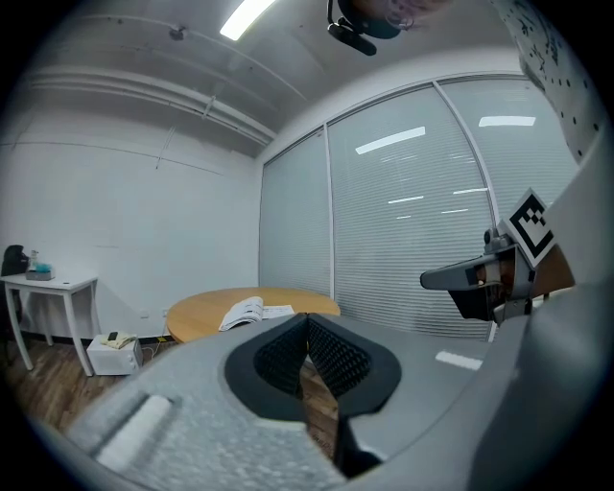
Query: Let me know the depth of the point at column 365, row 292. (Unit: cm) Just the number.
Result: 95.1
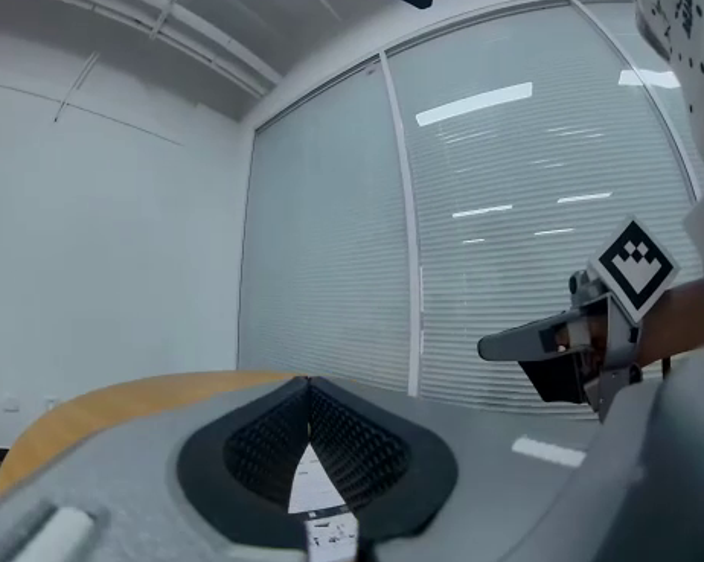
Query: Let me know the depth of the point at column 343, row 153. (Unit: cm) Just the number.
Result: 108.1
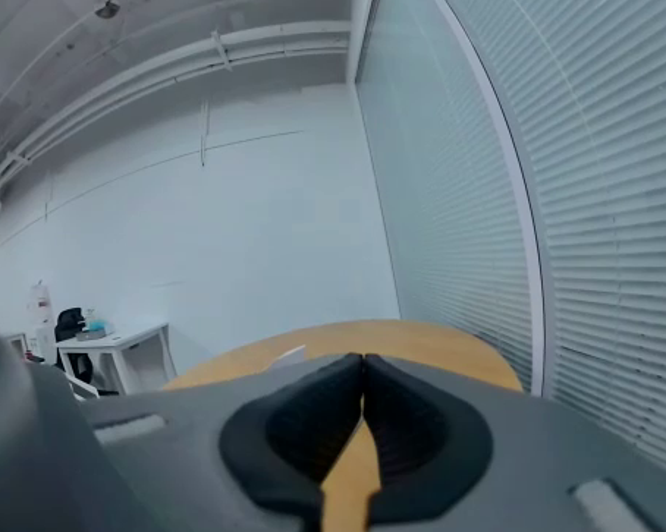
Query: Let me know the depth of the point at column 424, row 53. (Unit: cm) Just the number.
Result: 54.7
